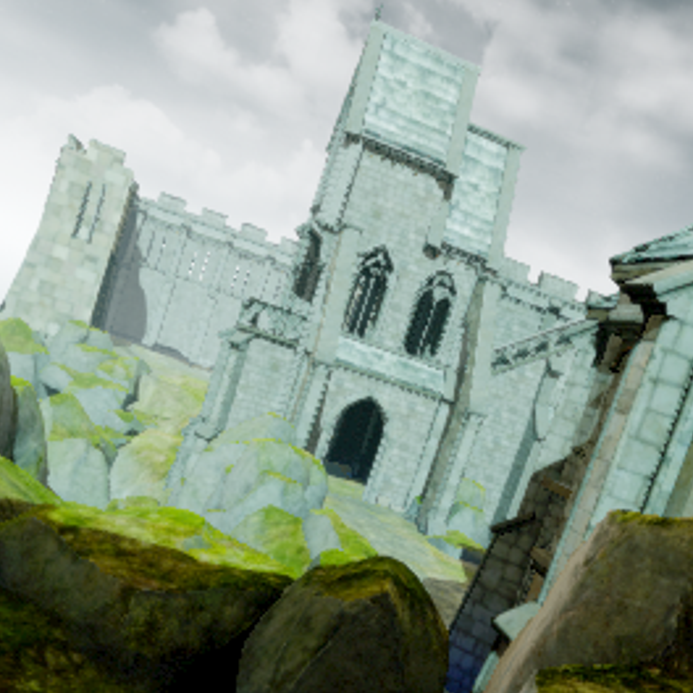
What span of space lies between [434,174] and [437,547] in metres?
17.2

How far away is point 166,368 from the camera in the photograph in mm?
68424

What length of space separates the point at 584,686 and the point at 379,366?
117 feet

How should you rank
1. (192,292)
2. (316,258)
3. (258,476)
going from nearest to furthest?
(258,476)
(316,258)
(192,292)

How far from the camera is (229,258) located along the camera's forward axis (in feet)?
244

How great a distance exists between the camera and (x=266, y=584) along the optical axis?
7.07 metres

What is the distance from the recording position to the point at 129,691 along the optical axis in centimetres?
602

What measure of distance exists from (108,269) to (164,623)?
59.7 meters

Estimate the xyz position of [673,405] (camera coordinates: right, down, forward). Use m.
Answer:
(3.69, 0.70, 9.31)

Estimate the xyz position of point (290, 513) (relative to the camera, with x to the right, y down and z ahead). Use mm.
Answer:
(-1925, 5860, 28510)

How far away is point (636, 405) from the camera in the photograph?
9.25 metres

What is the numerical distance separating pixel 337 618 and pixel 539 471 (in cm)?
1161

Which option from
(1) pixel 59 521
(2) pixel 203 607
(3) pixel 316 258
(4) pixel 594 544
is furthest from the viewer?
(3) pixel 316 258

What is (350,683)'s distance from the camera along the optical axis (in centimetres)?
574

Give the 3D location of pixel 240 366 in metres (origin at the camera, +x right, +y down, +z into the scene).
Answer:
(-4.83, 1.13, 38.97)

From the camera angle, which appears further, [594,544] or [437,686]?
[437,686]

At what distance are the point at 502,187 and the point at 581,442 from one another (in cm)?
2739

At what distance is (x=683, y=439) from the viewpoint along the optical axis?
30.4ft

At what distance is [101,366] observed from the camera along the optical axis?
56961 millimetres

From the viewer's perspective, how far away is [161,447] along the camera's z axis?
144 feet

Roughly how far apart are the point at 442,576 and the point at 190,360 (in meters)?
47.9

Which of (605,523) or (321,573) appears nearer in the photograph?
(605,523)
